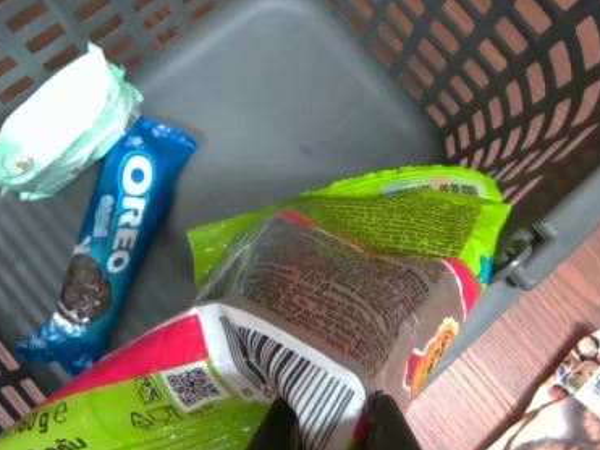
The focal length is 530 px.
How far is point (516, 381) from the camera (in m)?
0.450
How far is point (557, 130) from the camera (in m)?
0.275
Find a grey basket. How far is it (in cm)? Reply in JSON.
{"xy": [536, 65], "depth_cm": 30.3}
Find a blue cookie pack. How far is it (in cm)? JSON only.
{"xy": [147, 157], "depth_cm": 38.6}
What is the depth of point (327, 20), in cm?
43.4
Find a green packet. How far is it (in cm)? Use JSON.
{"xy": [118, 447], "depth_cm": 11.3}
